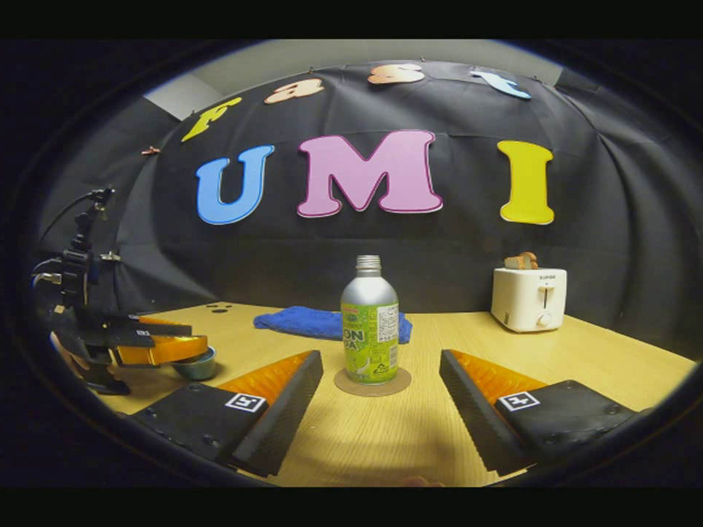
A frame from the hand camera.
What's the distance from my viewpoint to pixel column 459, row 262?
It's about 56.7 cm away.
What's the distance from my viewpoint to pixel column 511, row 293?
It's about 41.4 cm away.
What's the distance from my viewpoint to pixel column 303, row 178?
It's about 60.3 cm away.
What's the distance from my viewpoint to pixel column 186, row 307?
It's about 65.9 cm away.
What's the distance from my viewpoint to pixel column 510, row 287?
It's about 41.9 cm away.
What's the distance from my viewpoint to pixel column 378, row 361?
It's about 25.3 cm away.
